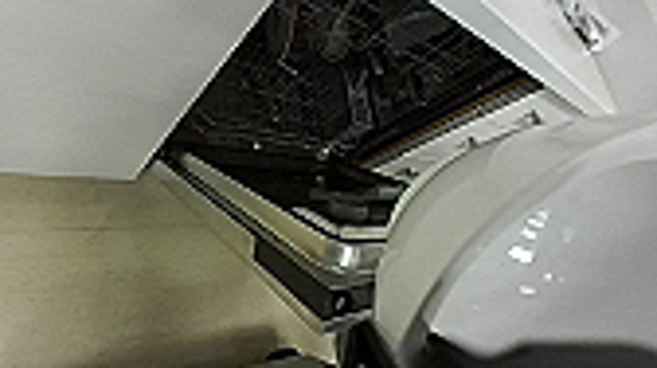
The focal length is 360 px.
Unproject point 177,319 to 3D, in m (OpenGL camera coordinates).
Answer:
(-0.387, -0.346, -0.912)

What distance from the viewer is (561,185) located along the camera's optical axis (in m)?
0.125

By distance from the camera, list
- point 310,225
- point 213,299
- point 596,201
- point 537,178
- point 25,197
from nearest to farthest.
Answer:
point 537,178, point 596,201, point 310,225, point 25,197, point 213,299

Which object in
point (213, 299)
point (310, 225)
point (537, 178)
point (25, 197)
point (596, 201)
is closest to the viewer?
point (537, 178)

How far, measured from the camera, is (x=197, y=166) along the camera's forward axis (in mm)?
660

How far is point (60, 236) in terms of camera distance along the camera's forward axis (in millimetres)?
809

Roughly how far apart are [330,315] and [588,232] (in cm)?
24.1

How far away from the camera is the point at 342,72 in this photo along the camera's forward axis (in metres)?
1.004

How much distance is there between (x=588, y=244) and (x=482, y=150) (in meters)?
0.067

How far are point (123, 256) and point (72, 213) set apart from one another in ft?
0.496

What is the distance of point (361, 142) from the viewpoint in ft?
3.458

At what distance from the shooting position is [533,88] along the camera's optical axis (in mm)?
751

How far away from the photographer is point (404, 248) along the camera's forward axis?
0.158 metres

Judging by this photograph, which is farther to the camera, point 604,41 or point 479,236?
point 604,41

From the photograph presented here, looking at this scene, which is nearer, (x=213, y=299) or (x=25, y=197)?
(x=25, y=197)

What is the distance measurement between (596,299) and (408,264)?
0.343ft

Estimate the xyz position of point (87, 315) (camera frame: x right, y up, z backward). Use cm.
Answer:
(-54.5, -29.7, -80.5)

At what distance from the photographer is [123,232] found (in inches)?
34.91

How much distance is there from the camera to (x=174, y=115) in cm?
66.0

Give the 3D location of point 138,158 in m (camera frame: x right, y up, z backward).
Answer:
(-0.403, 0.055, -0.755)

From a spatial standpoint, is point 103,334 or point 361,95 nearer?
point 103,334

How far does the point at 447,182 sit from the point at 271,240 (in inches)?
11.43

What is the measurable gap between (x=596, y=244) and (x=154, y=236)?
3.163 feet
